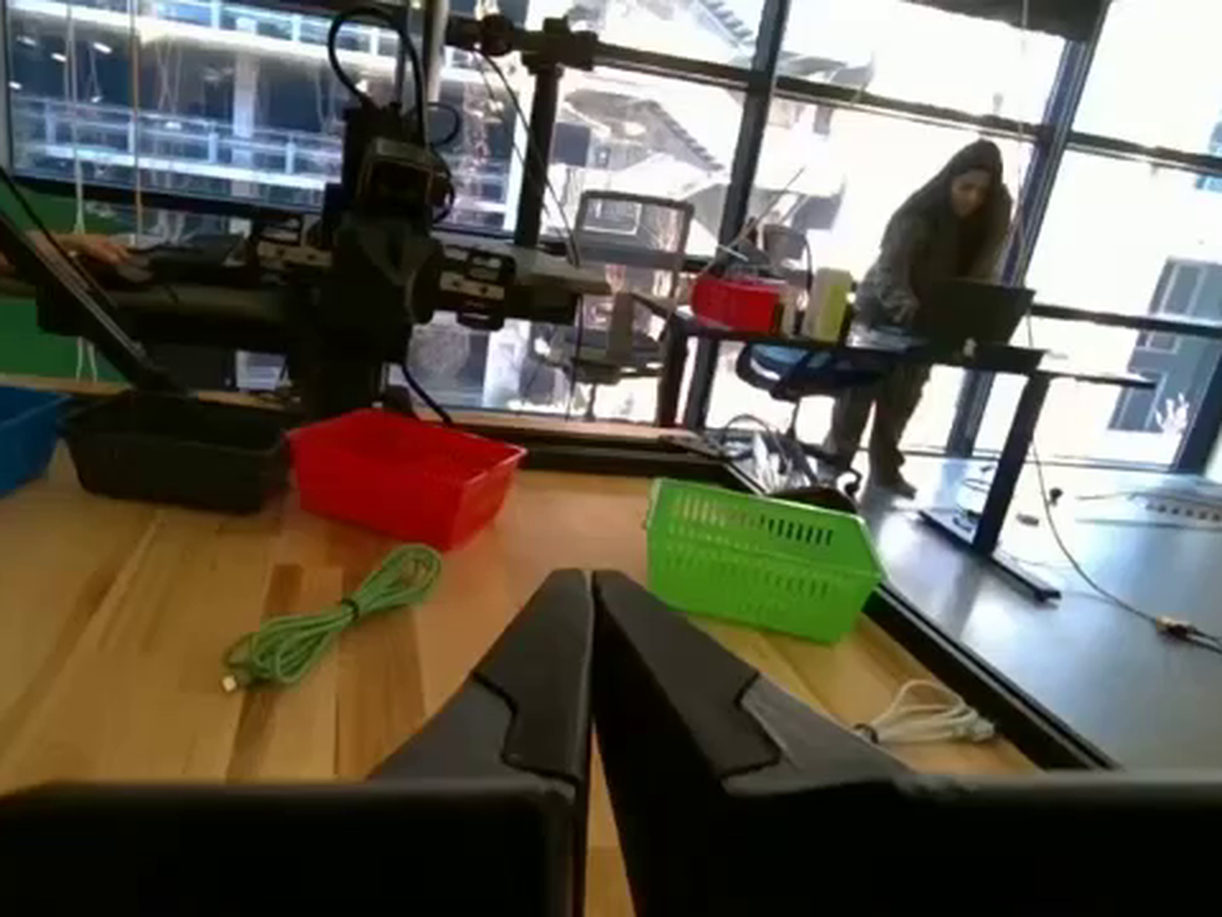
Operator: Can you estimate how far the red basket at (398, 475) is from the black basket at (161, 447), in meters?
Robot: Approx. 0.169m
Operator: How wide is the green basket at (767, 564) from the gripper's point of view, in meters?
Robot: Approx. 0.142m
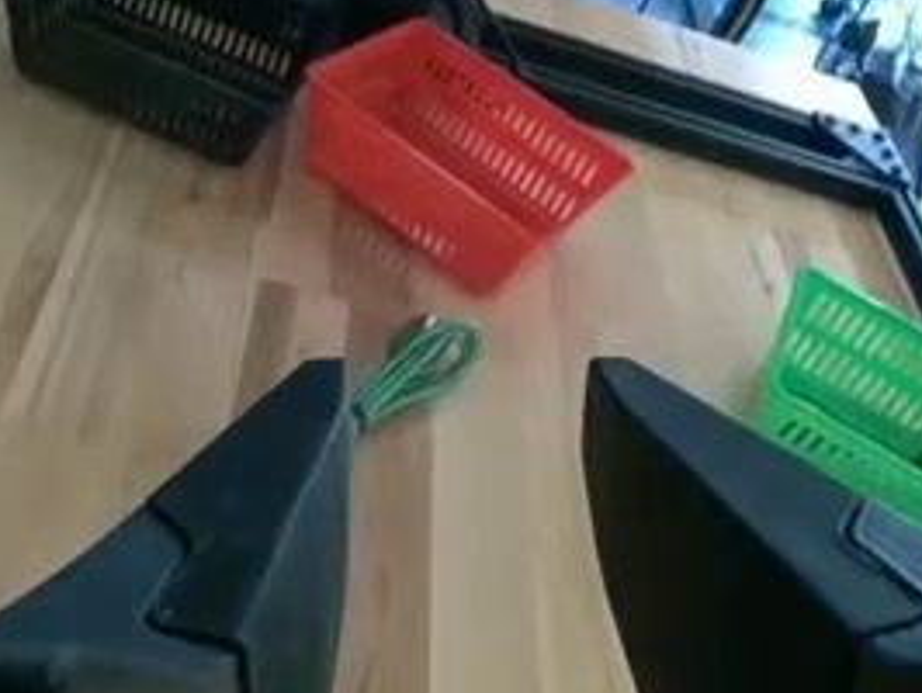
Operator: Can you estimate how far the red basket at (473, 209) is from the green basket at (882, 400), in meters?
Robot: Approx. 0.246m
Operator: How wide is the red basket at (473, 209) from the gripper's point of view, in meters?
Robot: Approx. 0.160m
